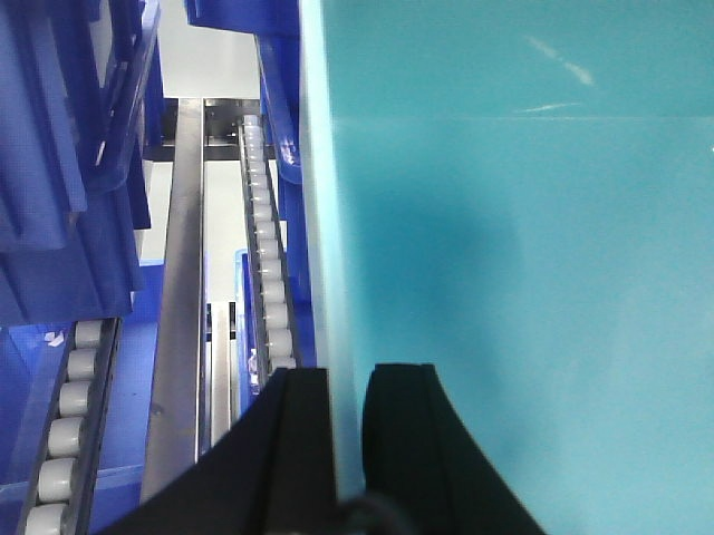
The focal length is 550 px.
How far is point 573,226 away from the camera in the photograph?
21.4 cm

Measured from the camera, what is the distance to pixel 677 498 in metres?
0.196

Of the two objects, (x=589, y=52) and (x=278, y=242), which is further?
(x=278, y=242)

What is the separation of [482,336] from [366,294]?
0.156 ft

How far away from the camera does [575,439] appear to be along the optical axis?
0.205m

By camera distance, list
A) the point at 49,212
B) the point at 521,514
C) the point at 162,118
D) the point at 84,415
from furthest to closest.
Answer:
1. the point at 162,118
2. the point at 84,415
3. the point at 49,212
4. the point at 521,514

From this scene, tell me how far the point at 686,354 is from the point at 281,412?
0.182 meters

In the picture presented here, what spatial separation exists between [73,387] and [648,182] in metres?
0.443

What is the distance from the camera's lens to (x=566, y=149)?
0.731 feet

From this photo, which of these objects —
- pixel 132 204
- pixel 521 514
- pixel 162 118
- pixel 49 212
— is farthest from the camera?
pixel 162 118

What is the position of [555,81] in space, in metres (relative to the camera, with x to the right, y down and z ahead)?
(0.085, -0.064, 0.221)

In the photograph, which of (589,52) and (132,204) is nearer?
(589,52)

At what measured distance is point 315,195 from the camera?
0.115 metres

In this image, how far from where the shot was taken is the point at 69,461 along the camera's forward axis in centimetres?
40.6

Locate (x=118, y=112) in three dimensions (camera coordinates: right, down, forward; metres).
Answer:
(-0.205, -0.119, 0.506)

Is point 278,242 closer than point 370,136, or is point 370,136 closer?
point 370,136

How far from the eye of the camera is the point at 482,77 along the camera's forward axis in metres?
0.220

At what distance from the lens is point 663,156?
8.87 inches

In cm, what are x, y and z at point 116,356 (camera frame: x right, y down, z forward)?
(-21.1, 10.6, 51.6)

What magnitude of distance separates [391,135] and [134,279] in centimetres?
37.2

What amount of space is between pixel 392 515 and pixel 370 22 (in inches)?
6.93

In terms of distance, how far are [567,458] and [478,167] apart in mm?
115

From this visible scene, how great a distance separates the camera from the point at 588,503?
19.8cm
